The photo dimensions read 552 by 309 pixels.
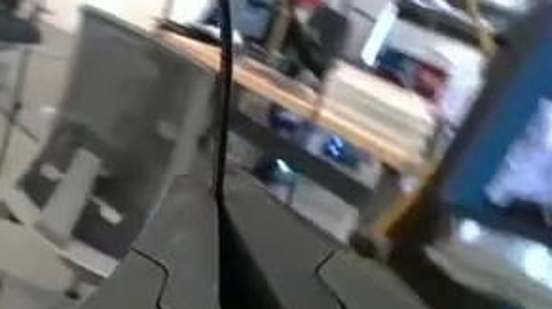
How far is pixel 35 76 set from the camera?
14.336ft

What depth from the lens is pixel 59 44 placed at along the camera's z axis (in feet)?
14.80

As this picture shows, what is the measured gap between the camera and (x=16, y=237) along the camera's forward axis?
8.058ft

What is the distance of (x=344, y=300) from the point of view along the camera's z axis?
6.6 cm

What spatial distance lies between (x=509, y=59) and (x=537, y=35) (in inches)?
1.67

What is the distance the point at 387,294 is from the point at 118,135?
1.71m

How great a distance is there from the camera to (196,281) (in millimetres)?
67

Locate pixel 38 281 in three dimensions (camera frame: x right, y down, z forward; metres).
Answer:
(-0.873, 0.472, 2.194)

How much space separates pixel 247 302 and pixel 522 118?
836mm

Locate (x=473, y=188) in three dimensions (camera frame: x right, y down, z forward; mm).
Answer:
(253, 42, 873)

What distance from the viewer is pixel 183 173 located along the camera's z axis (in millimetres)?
1648

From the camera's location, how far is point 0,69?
4.23 metres

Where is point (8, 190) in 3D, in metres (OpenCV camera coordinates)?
(-0.820, 0.116, 1.794)

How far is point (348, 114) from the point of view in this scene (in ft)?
8.06

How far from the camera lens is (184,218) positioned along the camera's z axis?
84 millimetres
